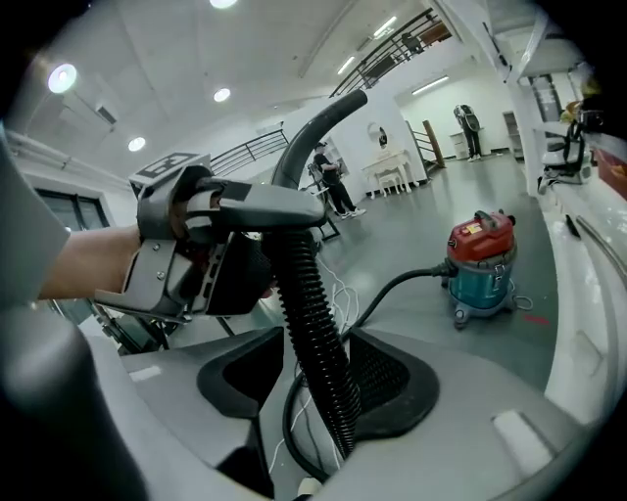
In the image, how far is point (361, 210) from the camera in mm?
2797

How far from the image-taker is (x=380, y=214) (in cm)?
224.6

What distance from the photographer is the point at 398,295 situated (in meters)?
0.894

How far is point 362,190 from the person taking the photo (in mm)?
3799

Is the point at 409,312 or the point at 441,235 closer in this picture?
the point at 409,312

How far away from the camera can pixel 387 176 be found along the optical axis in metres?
2.665

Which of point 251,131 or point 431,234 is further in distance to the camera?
point 251,131

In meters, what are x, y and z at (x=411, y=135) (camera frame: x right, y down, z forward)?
(1.873, -2.274, 2.065)

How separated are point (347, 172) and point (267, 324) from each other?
397.3 cm

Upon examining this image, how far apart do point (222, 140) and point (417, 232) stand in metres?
6.361

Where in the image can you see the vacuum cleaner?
(480, 259)

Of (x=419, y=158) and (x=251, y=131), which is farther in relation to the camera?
(x=251, y=131)

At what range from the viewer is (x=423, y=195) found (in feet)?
6.672

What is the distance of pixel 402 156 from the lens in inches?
88.84

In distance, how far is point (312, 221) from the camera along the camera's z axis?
0.104m

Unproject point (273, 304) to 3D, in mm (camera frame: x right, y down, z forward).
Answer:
(-443, 561, 1570)

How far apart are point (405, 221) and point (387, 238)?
0.403 m

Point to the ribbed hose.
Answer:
(312, 328)

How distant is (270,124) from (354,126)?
4.037m
